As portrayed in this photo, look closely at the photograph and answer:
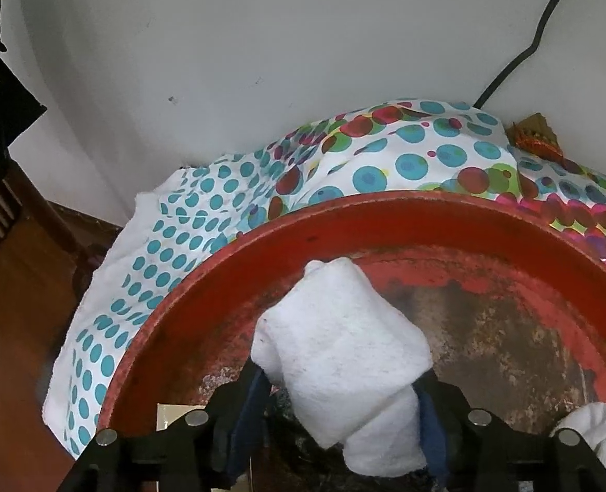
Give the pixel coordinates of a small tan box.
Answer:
(171, 415)

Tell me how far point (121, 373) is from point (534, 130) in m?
0.385

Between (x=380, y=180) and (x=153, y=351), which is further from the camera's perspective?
(x=380, y=180)

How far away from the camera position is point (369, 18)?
0.840ft

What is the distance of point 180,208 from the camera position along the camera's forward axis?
477 millimetres

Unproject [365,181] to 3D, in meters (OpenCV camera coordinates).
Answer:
(0.043, -0.046, 0.220)

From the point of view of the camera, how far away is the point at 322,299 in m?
0.099

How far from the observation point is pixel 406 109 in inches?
10.35

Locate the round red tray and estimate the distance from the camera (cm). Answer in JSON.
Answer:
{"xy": [443, 218], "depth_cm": 18.2}

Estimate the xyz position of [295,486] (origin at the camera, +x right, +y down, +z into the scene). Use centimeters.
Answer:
(-0.7, 11.5, 12.3)

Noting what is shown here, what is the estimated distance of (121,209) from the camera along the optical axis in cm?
94.0

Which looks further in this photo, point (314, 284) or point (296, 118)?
point (296, 118)

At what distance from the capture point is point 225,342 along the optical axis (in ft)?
0.588

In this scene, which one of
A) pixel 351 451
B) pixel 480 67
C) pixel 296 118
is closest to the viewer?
pixel 351 451

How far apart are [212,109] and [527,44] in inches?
16.68

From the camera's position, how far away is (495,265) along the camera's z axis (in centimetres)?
18.1

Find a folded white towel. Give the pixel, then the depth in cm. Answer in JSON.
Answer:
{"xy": [339, 358], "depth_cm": 9.0}

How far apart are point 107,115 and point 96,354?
1.723ft

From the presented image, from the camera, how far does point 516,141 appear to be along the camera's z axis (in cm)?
25.1

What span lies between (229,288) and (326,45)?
28.0 cm
